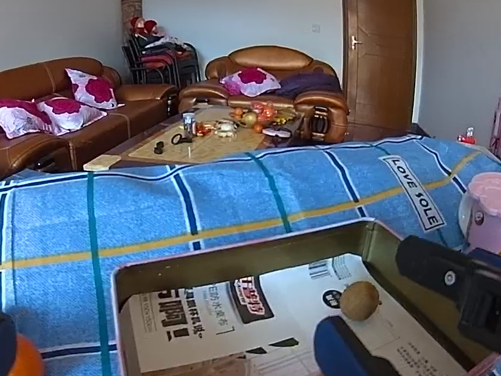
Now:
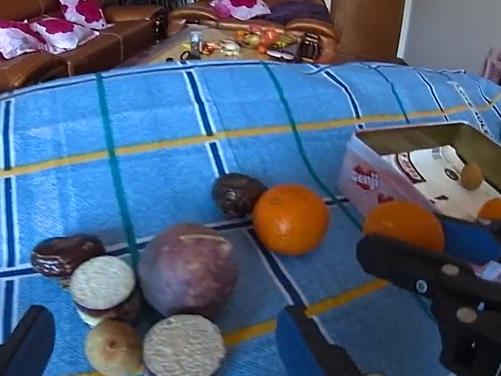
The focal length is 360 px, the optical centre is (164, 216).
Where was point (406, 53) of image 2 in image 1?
[421, 117]
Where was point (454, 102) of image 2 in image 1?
[383, 185]
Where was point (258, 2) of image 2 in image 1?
[268, 76]
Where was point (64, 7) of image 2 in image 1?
[75, 86]
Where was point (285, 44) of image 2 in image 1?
[286, 120]
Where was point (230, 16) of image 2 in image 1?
[239, 93]
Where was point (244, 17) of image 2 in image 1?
[253, 94]
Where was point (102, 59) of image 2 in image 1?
[105, 140]
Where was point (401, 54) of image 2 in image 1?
[416, 119]
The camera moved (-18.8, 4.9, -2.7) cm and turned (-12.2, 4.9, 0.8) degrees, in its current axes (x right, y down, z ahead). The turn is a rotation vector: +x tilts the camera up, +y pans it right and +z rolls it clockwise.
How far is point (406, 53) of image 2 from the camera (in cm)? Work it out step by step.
Same point in image 1: (421, 117)
Lens distortion: too large to triangulate
Estimated depth ~ 316.0 cm
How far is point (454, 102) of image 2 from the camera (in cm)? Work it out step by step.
Same point in image 1: (383, 185)
Lens distortion: too large to triangulate
Estimated depth ~ 33.2 cm
